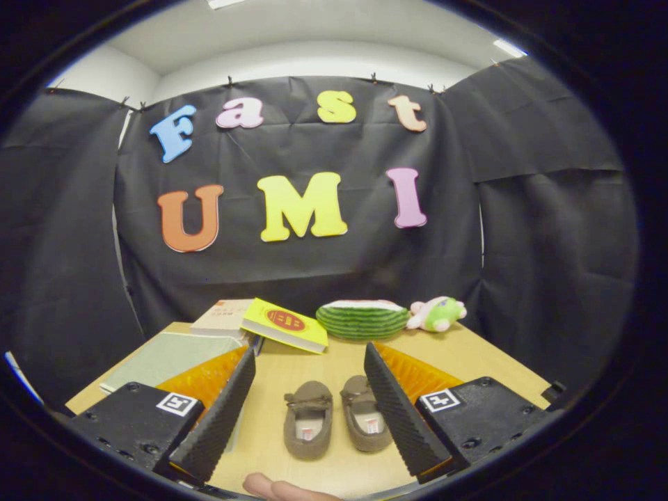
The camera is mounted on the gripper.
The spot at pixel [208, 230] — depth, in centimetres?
87.4 cm
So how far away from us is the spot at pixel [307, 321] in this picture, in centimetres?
74.3 cm
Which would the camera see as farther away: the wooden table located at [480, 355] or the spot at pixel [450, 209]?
The spot at pixel [450, 209]
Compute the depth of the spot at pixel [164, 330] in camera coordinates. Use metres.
0.673 m
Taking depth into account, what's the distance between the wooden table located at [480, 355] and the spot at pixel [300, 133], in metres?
1.218 m
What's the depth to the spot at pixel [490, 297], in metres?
0.970 m
